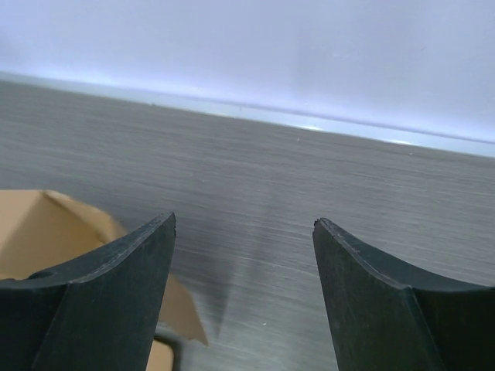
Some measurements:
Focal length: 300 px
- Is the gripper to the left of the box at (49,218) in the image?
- no
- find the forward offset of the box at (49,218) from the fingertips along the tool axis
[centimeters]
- 3.8 cm
